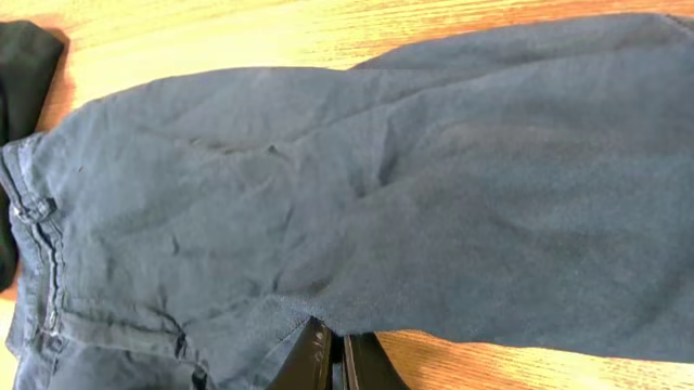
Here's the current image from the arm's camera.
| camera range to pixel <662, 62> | 14.5 centimeters |
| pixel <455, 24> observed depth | 19.3 centimeters |
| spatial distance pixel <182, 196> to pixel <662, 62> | 27.4 centimeters |
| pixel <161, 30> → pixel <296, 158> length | 17.9 centimeters |
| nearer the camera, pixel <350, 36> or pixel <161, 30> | pixel <350, 36> |
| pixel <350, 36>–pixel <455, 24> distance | 6.3 centimeters |
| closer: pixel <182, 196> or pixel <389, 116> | pixel <389, 116> |
